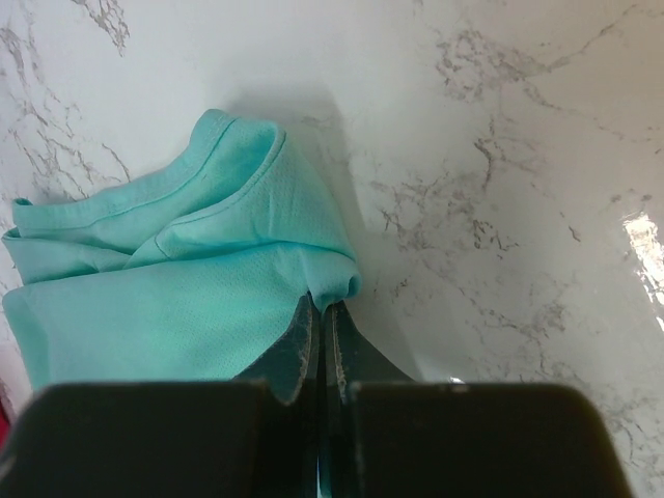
**How far off is point (560, 51) from whoever took this picture (cm)? Digits only.**
10.3

**Report the depth value at point (196, 157). Answer in cm. Digits only.**
15.9

**Depth reading at point (130, 89) (cm)? Digits only.**
18.4

**If I'm looking through this camera, how far away is point (482, 249) (cm)? Digits only.**
12.3

**From where the camera is, is point (245, 133) the more distant one compared to point (279, 413)?**
yes

